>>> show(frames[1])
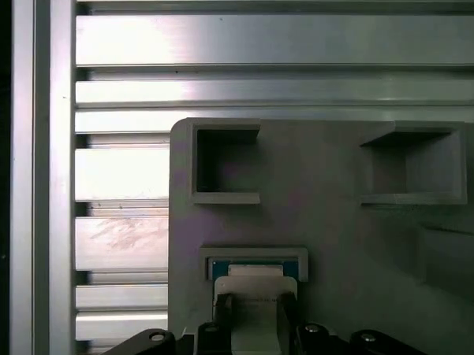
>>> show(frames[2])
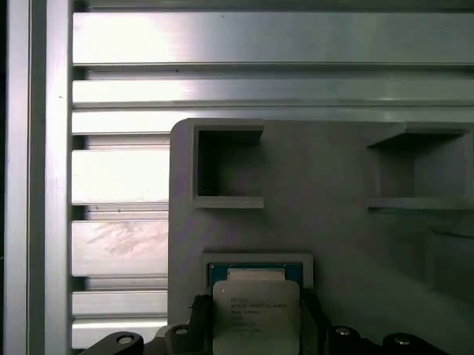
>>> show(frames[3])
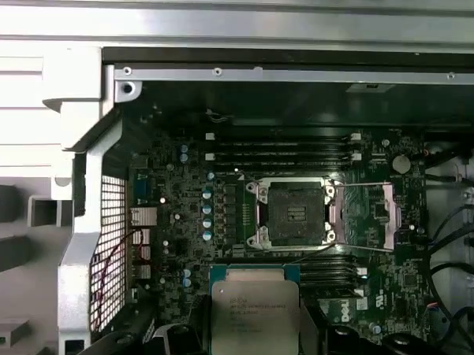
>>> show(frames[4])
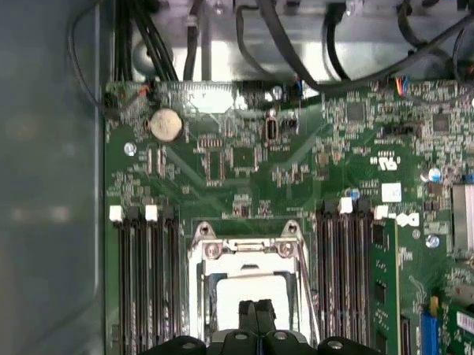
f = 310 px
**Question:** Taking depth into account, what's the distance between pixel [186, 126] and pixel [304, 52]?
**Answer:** It comes to 99 millimetres.

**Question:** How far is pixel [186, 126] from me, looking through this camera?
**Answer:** The depth is 204 millimetres.

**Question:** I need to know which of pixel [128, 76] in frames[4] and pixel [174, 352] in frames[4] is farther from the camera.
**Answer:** That's pixel [128, 76] in frames[4].

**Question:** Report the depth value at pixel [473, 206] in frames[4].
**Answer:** The depth is 197 millimetres.

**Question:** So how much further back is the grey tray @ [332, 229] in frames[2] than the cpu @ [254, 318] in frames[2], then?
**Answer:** Estimated 23 millimetres.

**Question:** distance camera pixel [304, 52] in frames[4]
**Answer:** Around 224 millimetres.

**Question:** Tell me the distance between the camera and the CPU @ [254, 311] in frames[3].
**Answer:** Its depth is about 148 millimetres.

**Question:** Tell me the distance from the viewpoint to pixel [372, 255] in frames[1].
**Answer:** About 175 millimetres.

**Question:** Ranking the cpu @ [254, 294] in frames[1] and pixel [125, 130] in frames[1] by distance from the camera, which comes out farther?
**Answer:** Pixel [125, 130] in frames[1] sits farther back.

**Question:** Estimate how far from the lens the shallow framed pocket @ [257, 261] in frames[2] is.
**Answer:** Somewhere near 156 millimetres.

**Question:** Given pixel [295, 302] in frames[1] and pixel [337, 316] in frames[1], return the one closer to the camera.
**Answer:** It looks like pixel [295, 302] in frames[1] is nearer.

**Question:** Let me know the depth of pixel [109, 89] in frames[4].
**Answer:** Its depth is about 202 millimetres.

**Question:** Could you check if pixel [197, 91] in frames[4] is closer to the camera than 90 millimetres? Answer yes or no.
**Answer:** no

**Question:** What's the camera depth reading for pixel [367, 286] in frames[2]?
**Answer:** Looks like 168 millimetres.

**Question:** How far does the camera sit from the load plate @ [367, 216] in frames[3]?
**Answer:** I'd say 329 millimetres.

